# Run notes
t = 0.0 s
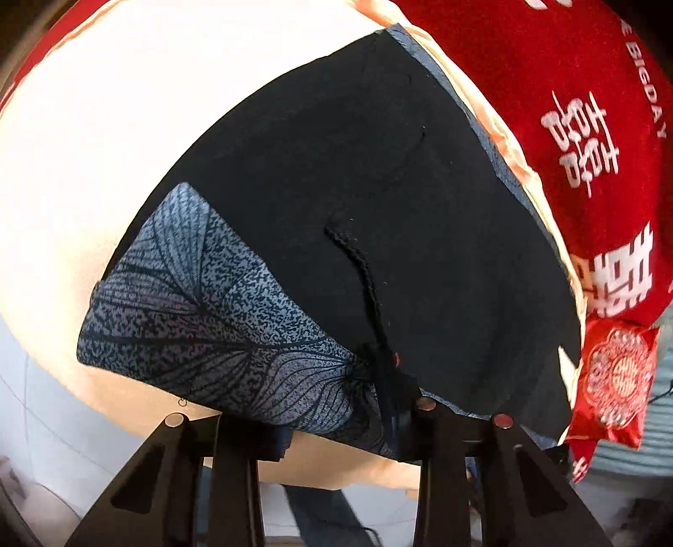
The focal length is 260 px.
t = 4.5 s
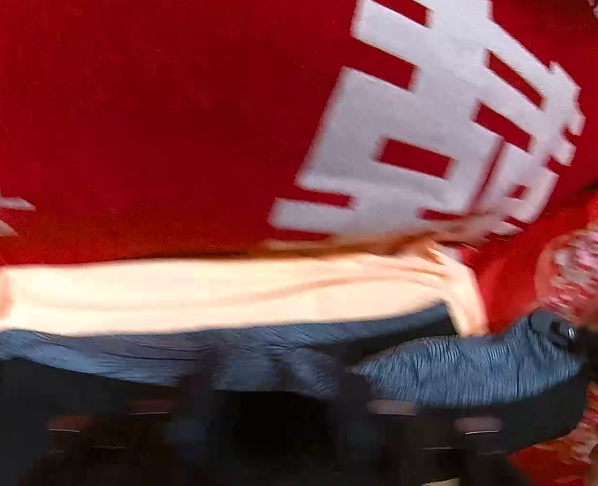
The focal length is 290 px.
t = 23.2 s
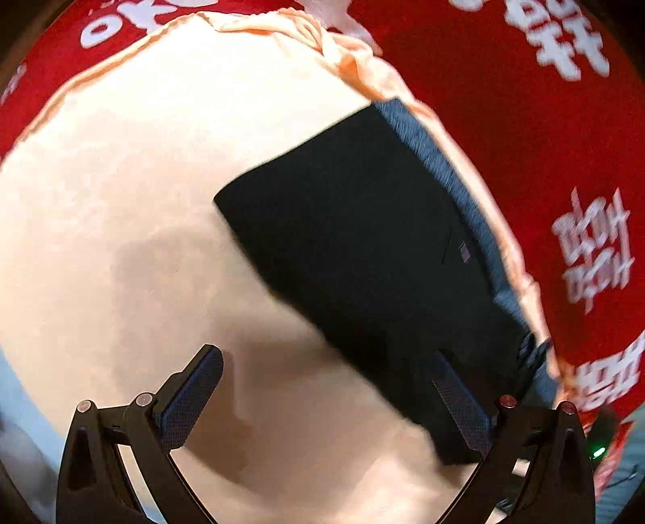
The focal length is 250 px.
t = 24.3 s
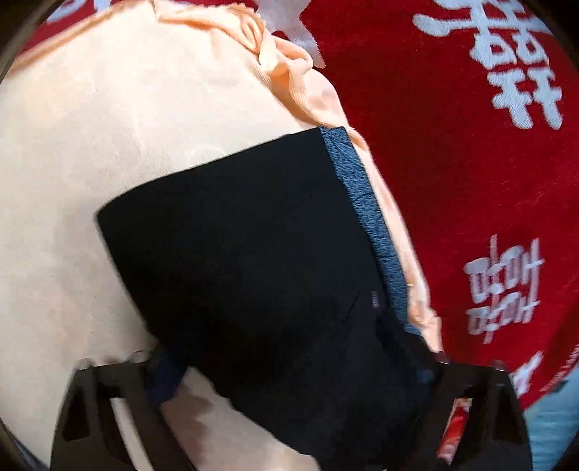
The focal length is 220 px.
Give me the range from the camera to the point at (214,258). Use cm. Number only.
11.5

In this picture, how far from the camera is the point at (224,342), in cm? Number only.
11.2

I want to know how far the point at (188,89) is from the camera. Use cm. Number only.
14.6

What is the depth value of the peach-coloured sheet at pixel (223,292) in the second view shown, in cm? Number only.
20.7

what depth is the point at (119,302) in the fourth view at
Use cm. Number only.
9.6

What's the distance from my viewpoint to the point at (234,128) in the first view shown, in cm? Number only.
10.5

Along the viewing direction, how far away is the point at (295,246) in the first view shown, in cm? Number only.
11.7

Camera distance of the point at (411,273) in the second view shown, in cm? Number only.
26.2

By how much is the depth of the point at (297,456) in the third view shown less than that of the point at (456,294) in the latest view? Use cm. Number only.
11.5

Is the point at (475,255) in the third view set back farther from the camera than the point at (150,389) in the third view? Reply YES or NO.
YES

